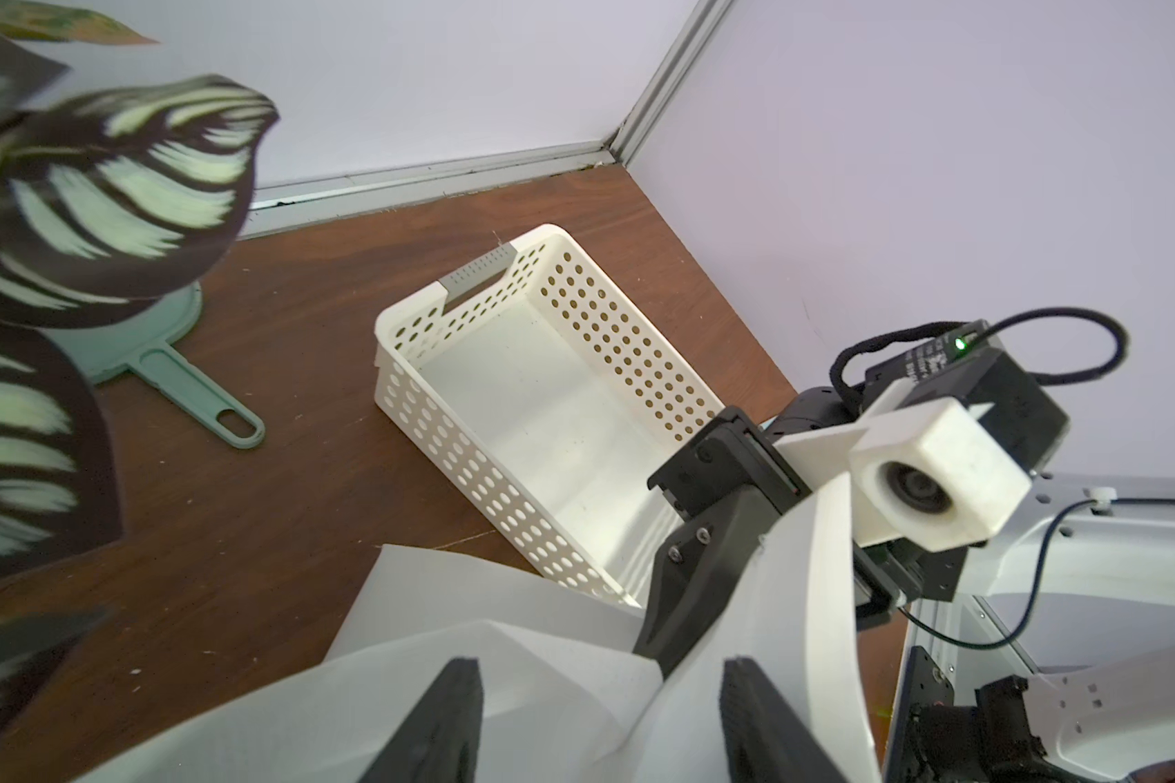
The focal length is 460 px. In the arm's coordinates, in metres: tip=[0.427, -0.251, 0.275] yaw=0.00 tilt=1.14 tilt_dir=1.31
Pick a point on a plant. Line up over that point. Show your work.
Plant: pixel (103, 190)
Going straight down, the gripper lands at: (391, 720)
Gap right in the picture ~ -0.119 m
Gap up in the picture ~ 0.083 m
Picture right, in the arm's axes = (cos(yaw), sin(yaw)) = (cos(0.00), sin(0.00)) = (1.000, 0.000)
Picture up, in the arm's axes = (-sin(yaw), cos(yaw)) = (0.000, 1.000)
Move = gap right * picture right + gap up * picture up = -0.119 * (1.000, 0.000) + 0.083 * (0.000, 1.000) = (-0.119, 0.083) m
New position = tip + move = (0.427, -0.251) + (-0.119, 0.083) = (0.308, -0.168) m
Length of the move = sqrt((-0.119)**2 + 0.083**2) = 0.145 m
Already lined up (within 0.02 m)? 0.145 >= 0.02, so no
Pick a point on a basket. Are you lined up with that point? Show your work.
Basket: pixel (433, 427)
Going straight down, the gripper lands at: (391, 720)
Gap right in the picture ~ -0.019 m, ignoring height (the point only appears right of the landing spot because of the viewpoint)
Gap up in the picture ~ 0.156 m
Picture right, in the arm's axes = (cos(yaw), sin(yaw)) = (cos(0.00), sin(0.00)) = (1.000, 0.000)
Picture up, in the arm's axes = (-sin(yaw), cos(yaw)) = (0.000, 1.000)
Move = gap right * picture right + gap up * picture up = -0.019 * (1.000, 0.000) + 0.156 * (0.000, 1.000) = (-0.019, 0.156) m
New position = tip + move = (0.427, -0.251) + (-0.019, 0.156) = (0.408, -0.095) m
Length of the move = sqrt((-0.019)**2 + 0.156**2) = 0.157 m
Lined up (within 0.02 m)? 0.157 >= 0.02, so no
